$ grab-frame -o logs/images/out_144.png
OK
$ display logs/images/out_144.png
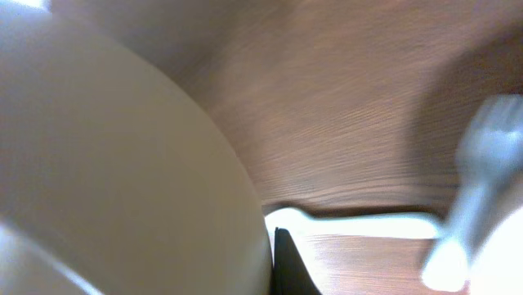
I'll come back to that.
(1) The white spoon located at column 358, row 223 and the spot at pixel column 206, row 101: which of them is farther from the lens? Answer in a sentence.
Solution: The farther one is the spot at pixel column 206, row 101.
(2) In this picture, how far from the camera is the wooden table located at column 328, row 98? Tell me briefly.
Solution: Close to 209 mm.
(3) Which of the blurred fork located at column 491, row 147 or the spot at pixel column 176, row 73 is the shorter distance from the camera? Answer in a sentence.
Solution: It looks like the blurred fork located at column 491, row 147 is nearer.
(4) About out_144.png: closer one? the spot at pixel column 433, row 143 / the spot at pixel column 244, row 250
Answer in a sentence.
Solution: The spot at pixel column 244, row 250 is nearer.
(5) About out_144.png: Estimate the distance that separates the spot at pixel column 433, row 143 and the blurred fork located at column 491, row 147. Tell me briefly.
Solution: Estimated: 30 mm.
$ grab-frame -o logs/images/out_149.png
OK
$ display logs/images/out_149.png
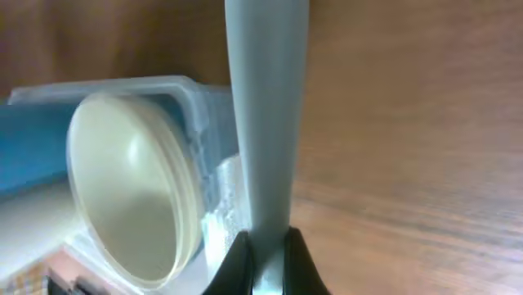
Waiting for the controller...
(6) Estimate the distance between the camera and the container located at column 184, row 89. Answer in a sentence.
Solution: I'd estimate 143 mm.
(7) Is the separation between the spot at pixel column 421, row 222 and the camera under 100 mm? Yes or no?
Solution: No
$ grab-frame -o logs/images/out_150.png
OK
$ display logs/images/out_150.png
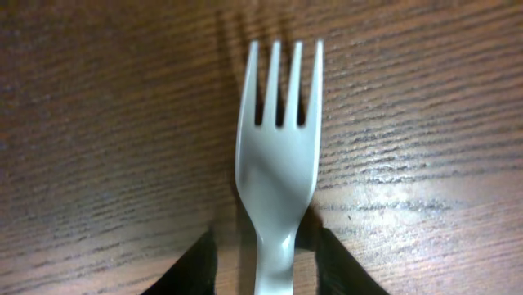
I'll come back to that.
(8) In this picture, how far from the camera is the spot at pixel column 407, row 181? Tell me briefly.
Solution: Somewhere near 91 mm.
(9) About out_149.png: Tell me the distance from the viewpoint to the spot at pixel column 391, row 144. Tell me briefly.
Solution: 185 mm from the camera.
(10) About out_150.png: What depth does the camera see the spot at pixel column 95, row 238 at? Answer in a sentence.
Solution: I'd say 94 mm.
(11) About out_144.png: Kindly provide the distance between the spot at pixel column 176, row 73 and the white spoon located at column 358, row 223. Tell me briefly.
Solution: ~244 mm
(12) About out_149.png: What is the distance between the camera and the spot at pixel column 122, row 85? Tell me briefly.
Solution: Estimated at 198 mm.
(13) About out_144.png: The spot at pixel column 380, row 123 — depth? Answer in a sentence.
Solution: The camera is 194 mm from the spot at pixel column 380, row 123.
